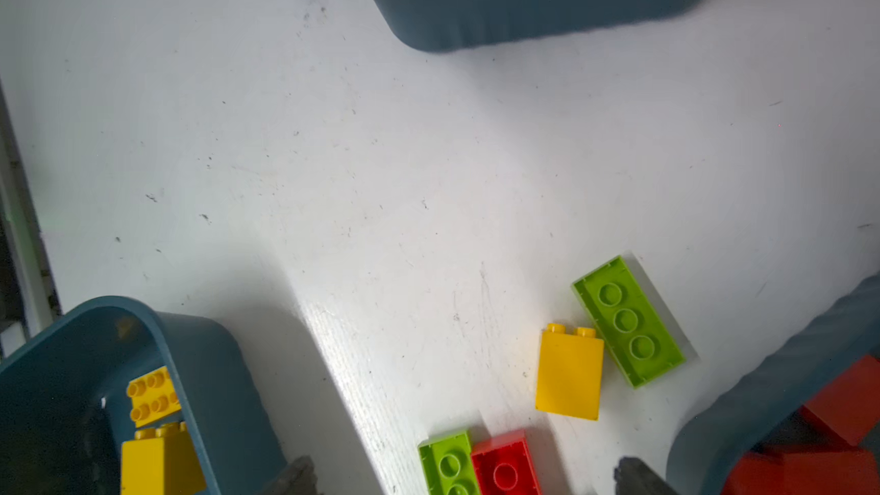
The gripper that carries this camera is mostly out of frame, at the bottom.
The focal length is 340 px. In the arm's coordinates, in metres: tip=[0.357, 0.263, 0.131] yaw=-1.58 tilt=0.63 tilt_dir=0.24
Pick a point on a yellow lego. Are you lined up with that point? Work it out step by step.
Yellow lego: at (570, 354)
Where the gripper would land, going straight down: (493, 394)
Offset right in the image ≈ 0.043 m
Offset up in the image ≈ 0.025 m
Image right, in the arm's axes = (cos(yaw), sin(yaw)) = (cos(-1.58), sin(-1.58)) = (-0.009, -1.000)
Image up, in the arm's axes = (-sin(yaw), cos(yaw)) = (1.000, -0.009)
Move = offset right · image right + offset up · image up = 0.043 · (-0.009, -1.000) + 0.025 · (1.000, -0.009) = (0.025, -0.043) m
Goal = tip + move = (0.357, 0.263) + (0.025, -0.043) = (0.382, 0.220) m
Distance to move = √(0.025² + (-0.043)²) = 0.050 m
Lined up (within 0.02 m)? 0.050 ≥ 0.02, so no
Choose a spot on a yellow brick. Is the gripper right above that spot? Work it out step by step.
Yellow brick: at (152, 393)
Where the gripper would land, going straight down: (493, 394)
Offset right in the image ≈ -0.243 m
Offset up in the image ≈ -0.003 m
Image right, in the arm's axes = (cos(yaw), sin(yaw)) = (cos(-1.58), sin(-1.58)) = (-0.009, -1.000)
Image up, in the arm's axes = (-sin(yaw), cos(yaw)) = (1.000, -0.009)
Move = offset right · image right + offset up · image up = -0.243 · (-0.009, -1.000) + (-0.003) · (1.000, -0.009) = (-0.001, 0.243) m
Goal = tip + move = (0.357, 0.263) + (-0.001, 0.243) = (0.356, 0.506) m
Distance to move = √((-0.001)² + 0.243²) = 0.243 m
Lined up (within 0.02 m)? 0.243 ≥ 0.02, so no
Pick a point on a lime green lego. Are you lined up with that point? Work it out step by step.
Lime green lego: at (645, 352)
Where the gripper would land, going straight down: (493, 394)
Offset right in the image ≈ 0.087 m
Offset up in the image ≈ 0.025 m
Image right, in the arm's axes = (cos(yaw), sin(yaw)) = (cos(-1.58), sin(-1.58)) = (-0.009, -1.000)
Image up, in the arm's axes = (-sin(yaw), cos(yaw)) = (1.000, -0.009)
Move = offset right · image right + offset up · image up = 0.087 · (-0.009, -1.000) + 0.025 · (1.000, -0.009) = (0.024, -0.087) m
Goal = tip + move = (0.357, 0.263) + (0.024, -0.087) = (0.381, 0.176) m
Distance to move = √(0.024² + (-0.087)²) = 0.090 m
Lined up (within 0.02 m)? 0.090 ≥ 0.02, so no
